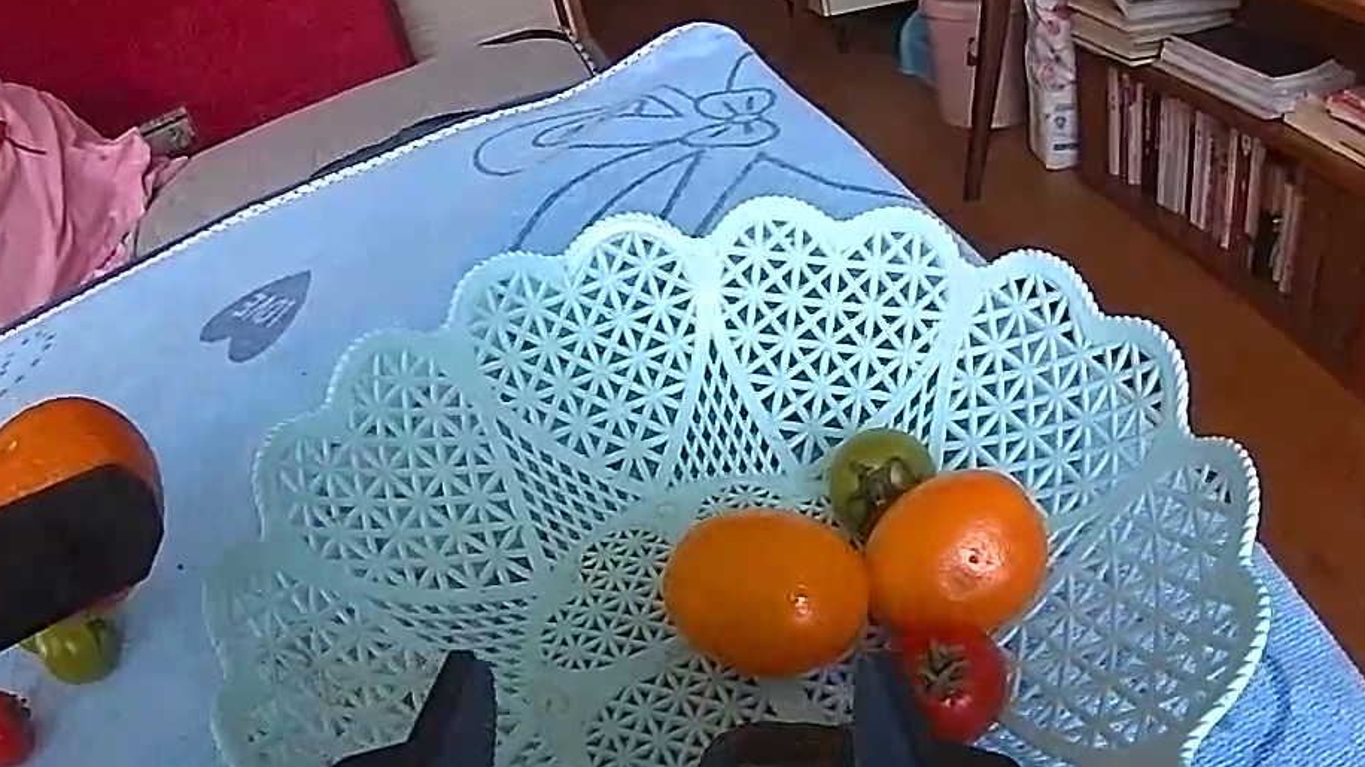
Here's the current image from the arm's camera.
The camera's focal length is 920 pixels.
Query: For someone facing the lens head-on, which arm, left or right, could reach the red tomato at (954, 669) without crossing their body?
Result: left
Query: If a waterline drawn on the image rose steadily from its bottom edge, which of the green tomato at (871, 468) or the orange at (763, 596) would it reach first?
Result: the orange
